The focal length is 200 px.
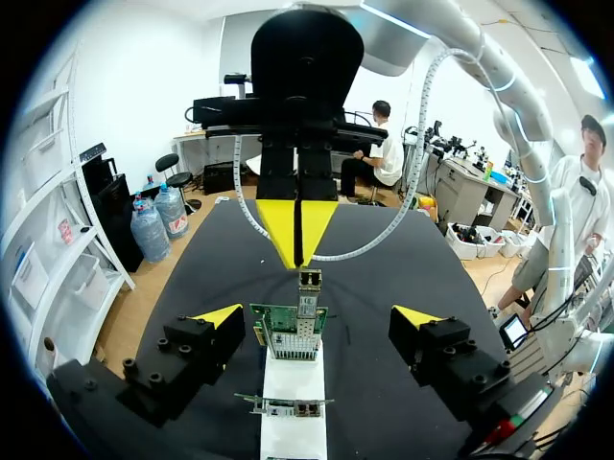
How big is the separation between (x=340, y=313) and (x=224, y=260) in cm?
25.3

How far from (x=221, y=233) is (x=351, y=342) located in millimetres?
375

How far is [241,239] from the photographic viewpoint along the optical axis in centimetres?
44.3

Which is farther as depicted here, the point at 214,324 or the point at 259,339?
the point at 259,339

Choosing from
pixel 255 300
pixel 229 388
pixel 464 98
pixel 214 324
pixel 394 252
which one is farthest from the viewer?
pixel 464 98

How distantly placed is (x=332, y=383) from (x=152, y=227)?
1542 millimetres

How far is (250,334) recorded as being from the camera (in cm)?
26.8

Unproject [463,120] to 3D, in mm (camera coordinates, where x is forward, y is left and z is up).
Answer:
(2125, -2287, 1772)

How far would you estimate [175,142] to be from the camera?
1923mm

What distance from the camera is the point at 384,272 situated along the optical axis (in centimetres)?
39.6

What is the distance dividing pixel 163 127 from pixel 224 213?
2.219 m

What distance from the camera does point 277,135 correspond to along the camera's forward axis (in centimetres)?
12.6

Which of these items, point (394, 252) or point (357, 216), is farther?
point (357, 216)

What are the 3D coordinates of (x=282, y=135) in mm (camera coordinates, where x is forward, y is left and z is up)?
(126, 23, 68)

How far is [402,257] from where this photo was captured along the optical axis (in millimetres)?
438

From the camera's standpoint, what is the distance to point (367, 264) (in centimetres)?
41.4

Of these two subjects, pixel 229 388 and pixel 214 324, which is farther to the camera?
pixel 229 388

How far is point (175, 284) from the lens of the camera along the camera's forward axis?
0.316 meters

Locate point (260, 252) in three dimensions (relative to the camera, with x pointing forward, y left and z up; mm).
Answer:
(416, 118, -39)

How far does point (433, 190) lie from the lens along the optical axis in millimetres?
1876

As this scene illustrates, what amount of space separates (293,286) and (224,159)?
2.967 meters

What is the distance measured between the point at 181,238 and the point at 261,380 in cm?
172.3

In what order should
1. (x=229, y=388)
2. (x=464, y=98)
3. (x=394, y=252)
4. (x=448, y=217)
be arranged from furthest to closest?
(x=464, y=98) → (x=448, y=217) → (x=394, y=252) → (x=229, y=388)
